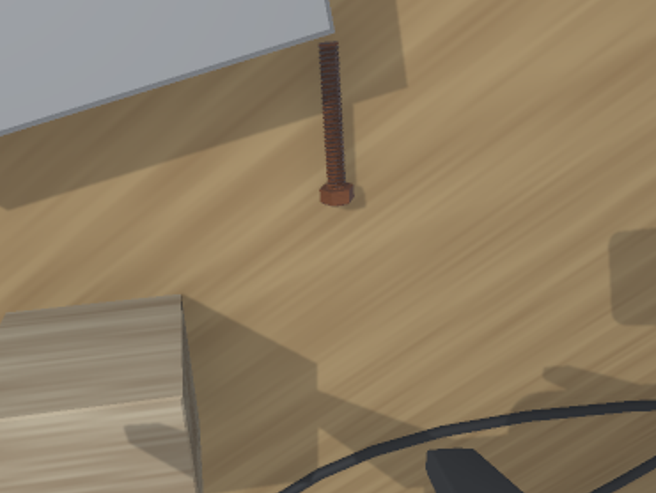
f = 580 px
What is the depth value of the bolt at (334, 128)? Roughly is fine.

6 inches

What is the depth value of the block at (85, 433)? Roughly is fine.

4 inches

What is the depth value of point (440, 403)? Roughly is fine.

8 inches

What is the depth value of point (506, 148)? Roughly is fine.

6 inches

